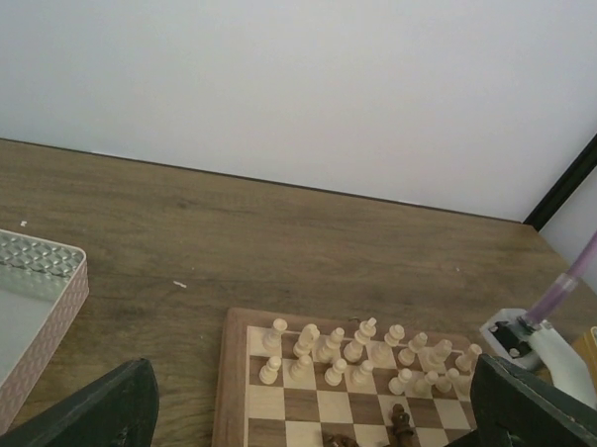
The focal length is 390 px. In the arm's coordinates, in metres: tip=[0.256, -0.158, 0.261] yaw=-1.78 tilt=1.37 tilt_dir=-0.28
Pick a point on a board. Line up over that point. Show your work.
Board: at (270, 427)
Where the gripper would land: below the picture
Error right in the picture ~ 0.039 m
Error up in the picture ~ 0.102 m
Picture right, in the arm's axes = (cos(yaw), sin(yaw)) = (cos(-1.78), sin(-1.78)) = (-0.208, -0.978)
Picture up, in the arm's axes = (-sin(yaw), cos(yaw)) = (0.978, -0.208)
Move = error right * picture right + error up * picture up = 0.039 * (-0.208, -0.978) + 0.102 * (0.978, -0.208) = (0.092, -0.059) m
Target = tip + move = (0.256, -0.158) + (0.092, -0.059) = (0.348, -0.217) m
Distance to move = sqrt(0.092**2 + (-0.059)**2) = 0.109 m
Lined up before the move (within 0.02 m)? 0.109 >= 0.02, so no
